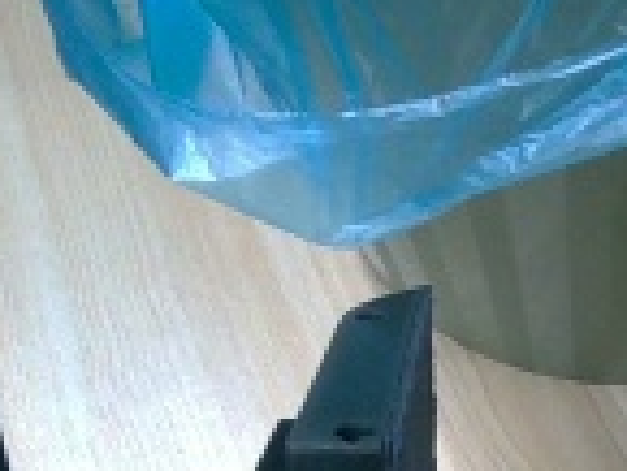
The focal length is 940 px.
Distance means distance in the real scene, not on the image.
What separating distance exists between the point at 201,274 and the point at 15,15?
0.459 ft

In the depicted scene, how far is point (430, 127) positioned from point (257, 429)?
0.406ft

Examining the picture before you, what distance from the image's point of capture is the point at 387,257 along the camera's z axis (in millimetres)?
223

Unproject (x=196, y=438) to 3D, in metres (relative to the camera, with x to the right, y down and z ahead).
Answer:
(-0.028, 0.050, 0.237)

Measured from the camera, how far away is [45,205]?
29.5cm

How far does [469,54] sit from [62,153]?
200mm

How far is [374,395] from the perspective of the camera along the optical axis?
8.3cm

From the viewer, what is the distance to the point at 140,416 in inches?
9.61

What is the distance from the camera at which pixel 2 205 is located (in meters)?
0.299

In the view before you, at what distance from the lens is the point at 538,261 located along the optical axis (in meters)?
0.178

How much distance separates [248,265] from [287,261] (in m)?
0.011

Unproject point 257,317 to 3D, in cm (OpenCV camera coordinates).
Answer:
(-1.4, 2.2, 25.3)

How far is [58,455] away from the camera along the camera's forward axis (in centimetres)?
24.3

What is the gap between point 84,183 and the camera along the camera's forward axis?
296mm

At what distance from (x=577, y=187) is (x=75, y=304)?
0.523 feet

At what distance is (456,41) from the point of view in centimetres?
13.1

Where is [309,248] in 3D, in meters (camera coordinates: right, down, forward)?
(0.000, 0.004, 0.262)
